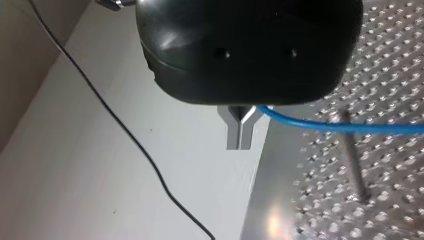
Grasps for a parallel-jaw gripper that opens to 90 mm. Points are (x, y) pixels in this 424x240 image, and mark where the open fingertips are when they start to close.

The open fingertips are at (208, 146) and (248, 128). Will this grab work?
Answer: No

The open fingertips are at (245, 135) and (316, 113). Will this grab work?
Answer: Yes

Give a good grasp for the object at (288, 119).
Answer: [[336, 115], [367, 179]]

